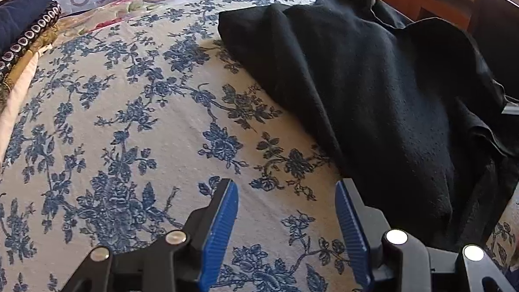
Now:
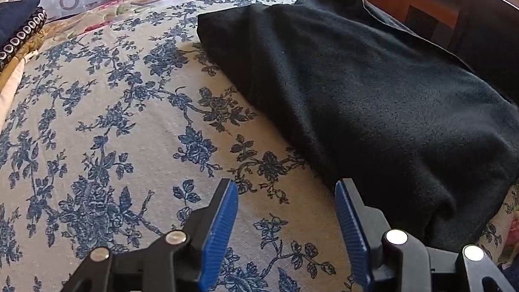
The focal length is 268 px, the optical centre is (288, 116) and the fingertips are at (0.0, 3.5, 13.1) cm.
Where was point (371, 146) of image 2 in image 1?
[384, 146]
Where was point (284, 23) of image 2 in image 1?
[304, 23]
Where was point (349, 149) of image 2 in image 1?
[365, 149]
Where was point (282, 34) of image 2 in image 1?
[302, 34]
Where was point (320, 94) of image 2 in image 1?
[338, 94]
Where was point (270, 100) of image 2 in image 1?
[294, 99]
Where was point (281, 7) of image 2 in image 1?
[301, 7]
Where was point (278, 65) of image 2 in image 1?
[301, 64]
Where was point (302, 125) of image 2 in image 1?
[325, 124]
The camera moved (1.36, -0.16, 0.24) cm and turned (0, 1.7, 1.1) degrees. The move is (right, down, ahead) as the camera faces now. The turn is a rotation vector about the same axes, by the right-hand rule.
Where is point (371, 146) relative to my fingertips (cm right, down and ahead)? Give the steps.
In image 1: (384, 146)
Lens distortion: too large to triangulate
Depth by eye ≈ 16.3 cm
Right of the camera ≈ 5.3 cm
Down from the camera ≈ 1.9 cm
Offset = (right, down, depth) − fingertips = (5.3, 1.9, 16.3) − (0.0, 3.5, 13.1) = (5.3, -1.6, 3.2) cm
Between the fingers? no
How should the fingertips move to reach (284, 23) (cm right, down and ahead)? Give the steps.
In image 1: (304, 23)
Lens distortion: too large to triangulate
Depth by eye ≈ 25.7 cm
Right of the camera ≈ -0.5 cm
Down from the camera ≈ -9.3 cm
Offset = (right, down, depth) − fingertips = (-0.5, -9.3, 25.7) − (0.0, 3.5, 13.1) = (-0.5, -12.8, 12.6) cm
Between the fingers? no
